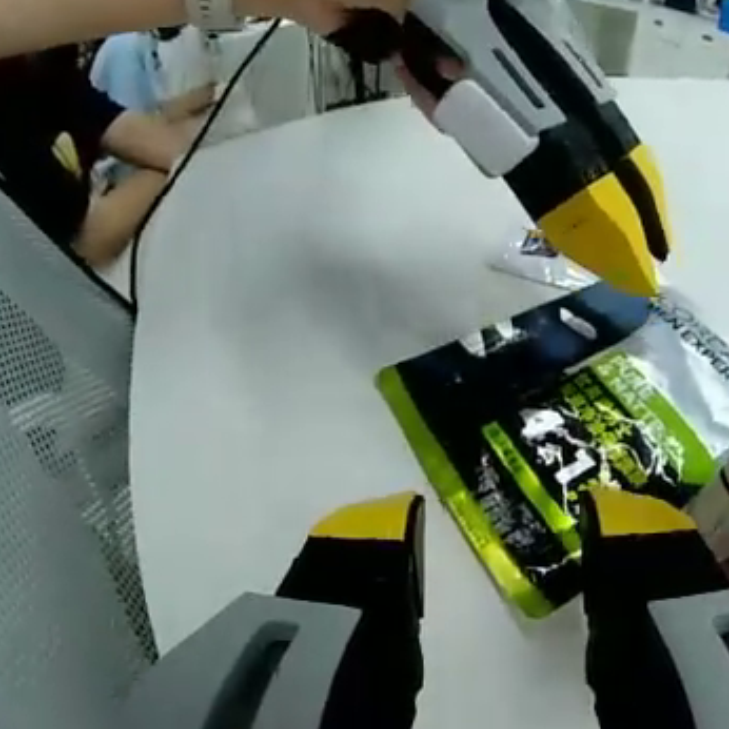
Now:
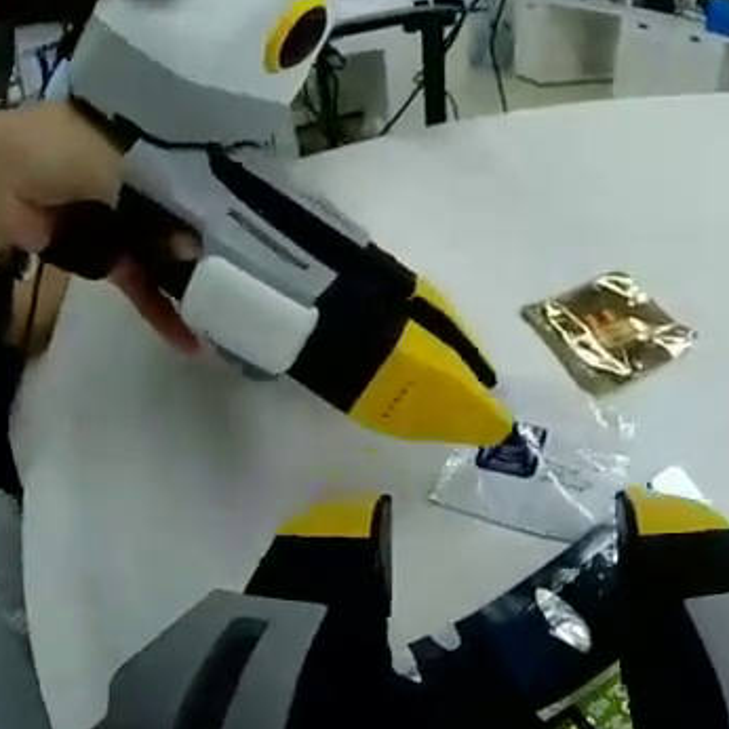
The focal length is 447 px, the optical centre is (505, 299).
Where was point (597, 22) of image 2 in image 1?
[613, 17]
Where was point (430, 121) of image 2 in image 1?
hidden
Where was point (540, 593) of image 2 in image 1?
[561, 310]
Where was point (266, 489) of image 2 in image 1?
[375, 265]
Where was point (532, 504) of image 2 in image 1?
[554, 272]
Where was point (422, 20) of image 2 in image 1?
hidden
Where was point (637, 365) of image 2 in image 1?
hidden
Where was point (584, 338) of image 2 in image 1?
hidden
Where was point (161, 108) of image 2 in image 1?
moved
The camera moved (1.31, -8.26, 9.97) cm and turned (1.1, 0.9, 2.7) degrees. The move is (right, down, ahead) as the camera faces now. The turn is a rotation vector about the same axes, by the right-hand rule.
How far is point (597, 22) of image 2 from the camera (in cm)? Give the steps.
Same point in image 1: (613, 17)
Lens distortion: too large to triangulate
Depth by eye ≈ 303.0 cm
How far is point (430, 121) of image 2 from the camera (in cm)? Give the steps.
Same point in image 1: hidden, so can't triangulate
Depth by eye ≈ 65.8 cm
